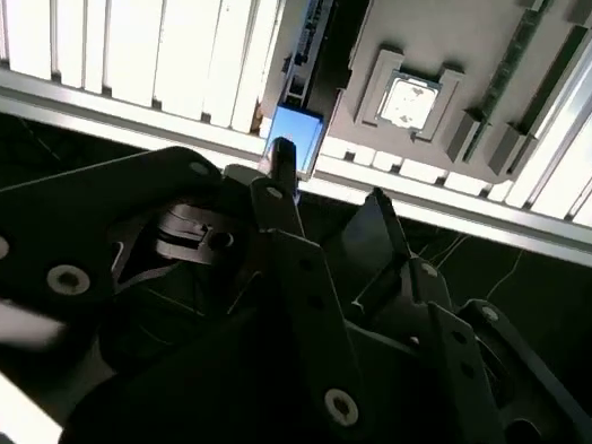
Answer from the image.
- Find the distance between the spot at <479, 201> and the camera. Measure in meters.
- 0.381 meters or so.
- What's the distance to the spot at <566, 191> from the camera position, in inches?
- 14.7 inches or so.
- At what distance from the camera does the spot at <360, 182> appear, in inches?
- About 15.0 inches from the camera.
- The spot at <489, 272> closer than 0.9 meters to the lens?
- No.
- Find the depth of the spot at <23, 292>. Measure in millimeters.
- Maybe 62 millimeters.
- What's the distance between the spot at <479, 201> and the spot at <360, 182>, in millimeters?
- approx 102 millimeters
